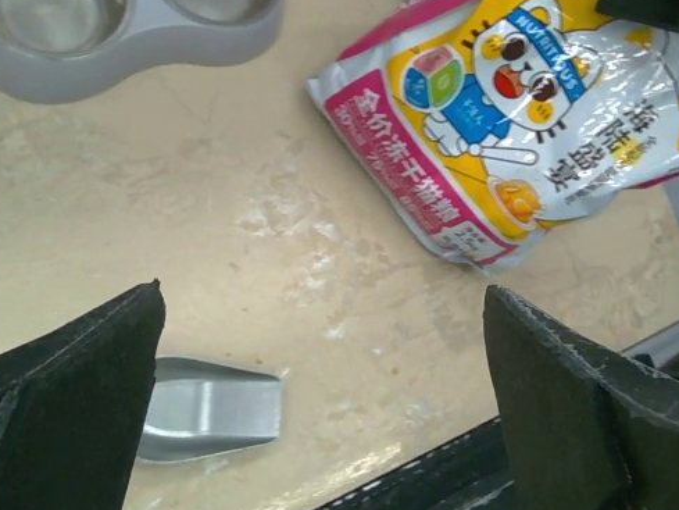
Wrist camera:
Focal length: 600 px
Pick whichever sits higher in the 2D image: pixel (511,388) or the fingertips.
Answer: the fingertips
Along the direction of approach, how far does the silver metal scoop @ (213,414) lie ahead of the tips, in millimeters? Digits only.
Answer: 119
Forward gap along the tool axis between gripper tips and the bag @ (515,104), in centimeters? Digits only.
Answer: 33.5
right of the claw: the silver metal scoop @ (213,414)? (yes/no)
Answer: no
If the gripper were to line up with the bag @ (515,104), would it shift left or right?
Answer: right
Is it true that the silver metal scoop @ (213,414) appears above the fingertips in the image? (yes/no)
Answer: no
